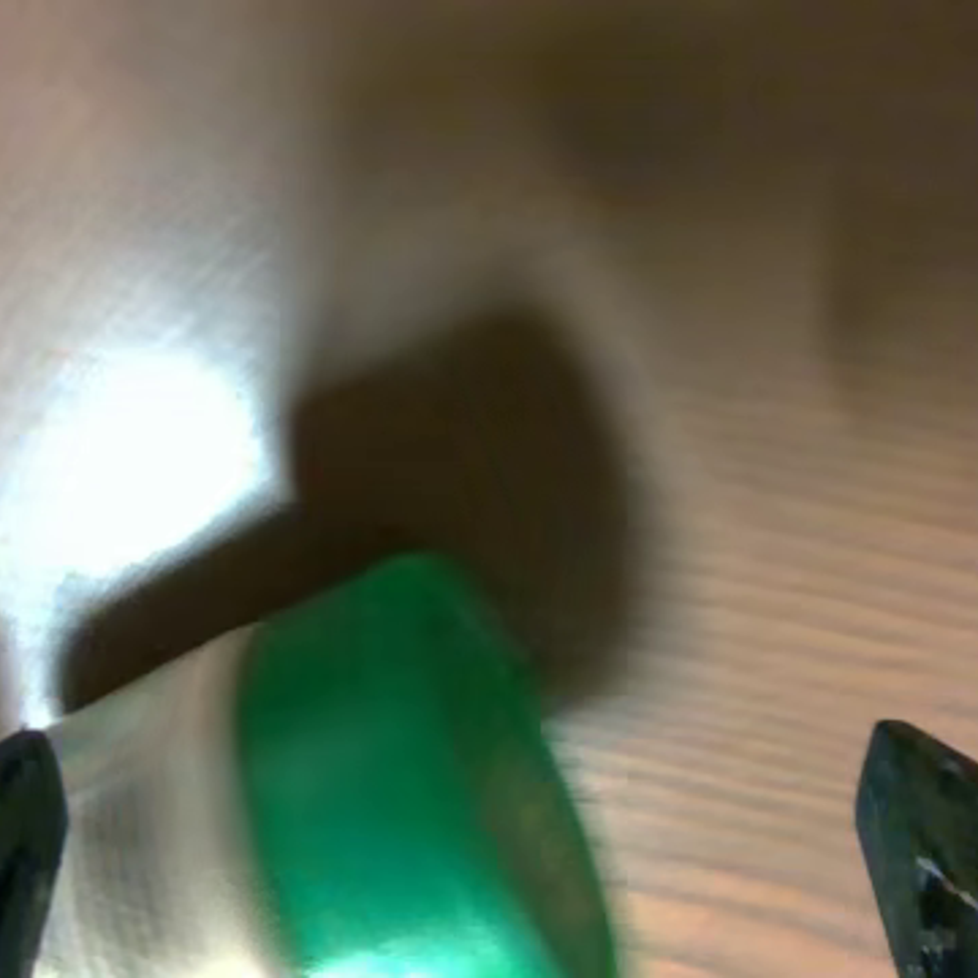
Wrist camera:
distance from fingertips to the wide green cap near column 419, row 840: 0.7 cm
